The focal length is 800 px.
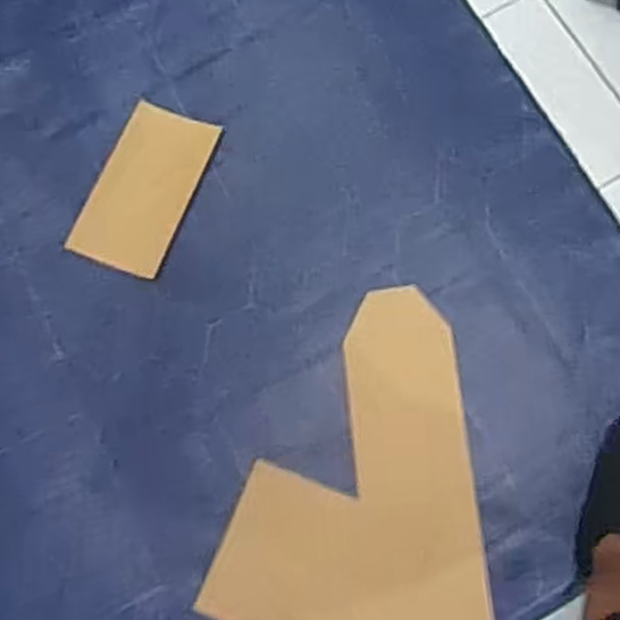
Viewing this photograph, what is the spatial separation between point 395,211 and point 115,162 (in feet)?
1.69

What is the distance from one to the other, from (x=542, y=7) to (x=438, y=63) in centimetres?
24.8

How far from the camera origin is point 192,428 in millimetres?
1366

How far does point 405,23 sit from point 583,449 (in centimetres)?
83.3

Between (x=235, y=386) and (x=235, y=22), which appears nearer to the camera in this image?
(x=235, y=386)

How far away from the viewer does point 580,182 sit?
1375 mm

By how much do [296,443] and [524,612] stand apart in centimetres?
43.6

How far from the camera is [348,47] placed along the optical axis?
1490 mm

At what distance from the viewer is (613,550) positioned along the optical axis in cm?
111.0

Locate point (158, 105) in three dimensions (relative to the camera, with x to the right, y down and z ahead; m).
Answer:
(-0.277, -0.385, 1.519)

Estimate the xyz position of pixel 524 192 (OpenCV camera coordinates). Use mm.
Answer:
(378, -207, 1369)

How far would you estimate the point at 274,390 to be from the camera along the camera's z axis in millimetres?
1367

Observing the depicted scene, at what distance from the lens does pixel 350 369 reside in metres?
1.36

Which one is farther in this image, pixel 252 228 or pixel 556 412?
pixel 252 228

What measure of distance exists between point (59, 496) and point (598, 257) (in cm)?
96.7

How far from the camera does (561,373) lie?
51.28 inches

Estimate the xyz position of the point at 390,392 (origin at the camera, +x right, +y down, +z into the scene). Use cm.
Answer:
(13.5, 13.2, 133.0)

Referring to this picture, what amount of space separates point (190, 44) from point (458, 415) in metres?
0.86

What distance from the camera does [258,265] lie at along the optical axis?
1.45 meters

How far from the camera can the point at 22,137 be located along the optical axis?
1.52 meters
